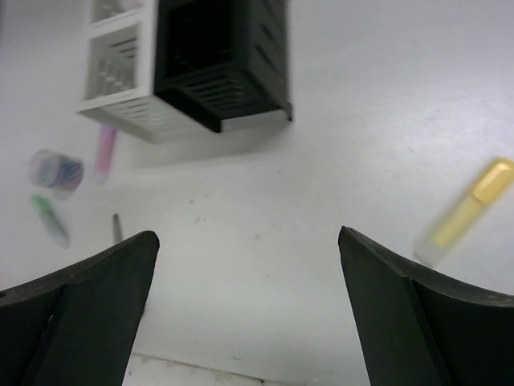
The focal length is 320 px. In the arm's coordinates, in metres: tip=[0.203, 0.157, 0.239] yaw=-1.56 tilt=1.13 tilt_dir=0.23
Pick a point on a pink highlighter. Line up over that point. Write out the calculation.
Pink highlighter: at (106, 140)
Going straight down, the gripper lands at: (338, 249)
Error right in the picture ≈ -0.343 m
Error up in the picture ≈ 0.175 m
Picture right, in the arm's axes = (cos(yaw), sin(yaw)) = (cos(-1.56), sin(-1.56)) = (0.011, -1.000)
Picture up, in the arm's axes = (-sin(yaw), cos(yaw)) = (1.000, 0.011)
Move = error right × picture right + error up × picture up = -0.343 × (0.011, -1.000) + 0.175 × (1.000, 0.011) = (0.171, 0.345) m
Goal = tip + move = (0.203, 0.157) + (0.171, 0.345) = (0.374, 0.502) m
Length of the move = √(0.171² + 0.345²) = 0.385 m
Lined up before moving (within 0.02 m)? 0.385 ≥ 0.02, so no
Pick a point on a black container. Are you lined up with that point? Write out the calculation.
Black container: at (222, 68)
Going straight down, the gripper lands at: (338, 249)
Error right in the picture ≈ -0.066 m
Error up in the picture ≈ 0.155 m
Picture right, in the arm's axes = (cos(yaw), sin(yaw)) = (cos(-1.56), sin(-1.56)) = (0.011, -1.000)
Picture up, in the arm's axes = (-sin(yaw), cos(yaw)) = (1.000, 0.011)
Move = error right × picture right + error up × picture up = -0.066 × (0.011, -1.000) + 0.155 × (1.000, 0.011) = (0.154, 0.068) m
Goal = tip + move = (0.203, 0.157) + (0.154, 0.068) = (0.357, 0.225) m
Length of the move = √(0.154² + 0.068²) = 0.168 m
Lined up (within 0.02 m)? 0.168 ≥ 0.02, so no
